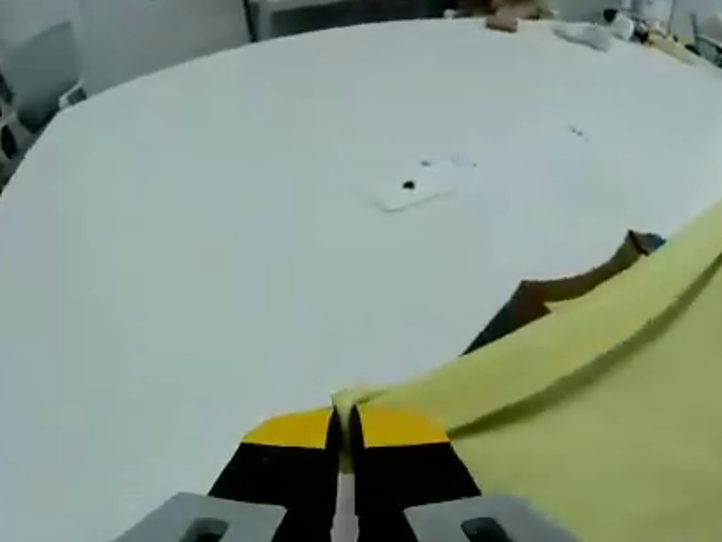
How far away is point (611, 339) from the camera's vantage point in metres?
0.139

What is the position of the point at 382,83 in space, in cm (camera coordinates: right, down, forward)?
(2.8, -23.6, 43.4)

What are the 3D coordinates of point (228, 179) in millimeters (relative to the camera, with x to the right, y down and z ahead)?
(-114, -78, 302)

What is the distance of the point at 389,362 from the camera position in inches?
7.28

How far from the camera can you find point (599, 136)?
0.340 meters

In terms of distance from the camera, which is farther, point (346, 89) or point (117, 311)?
point (346, 89)

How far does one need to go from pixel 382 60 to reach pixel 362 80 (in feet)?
0.310

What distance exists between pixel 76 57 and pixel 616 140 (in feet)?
6.680

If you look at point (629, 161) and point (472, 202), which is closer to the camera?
point (472, 202)

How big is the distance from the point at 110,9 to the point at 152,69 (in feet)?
1.646

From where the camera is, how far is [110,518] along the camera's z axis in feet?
0.402

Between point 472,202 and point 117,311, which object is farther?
point 472,202

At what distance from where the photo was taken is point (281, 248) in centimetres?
24.3

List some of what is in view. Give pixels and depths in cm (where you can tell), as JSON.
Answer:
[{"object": "brown collar", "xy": [571, 292]}, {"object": "wide white counter", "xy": [218, 223], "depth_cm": 26.3}, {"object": "yellow garment", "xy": [624, 401], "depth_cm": 12.6}, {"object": "blue template", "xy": [648, 242], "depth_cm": 21.7}]

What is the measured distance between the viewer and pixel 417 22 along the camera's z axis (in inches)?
27.72

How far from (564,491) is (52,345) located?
29.8 cm

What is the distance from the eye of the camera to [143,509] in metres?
0.129

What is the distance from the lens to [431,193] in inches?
10.82
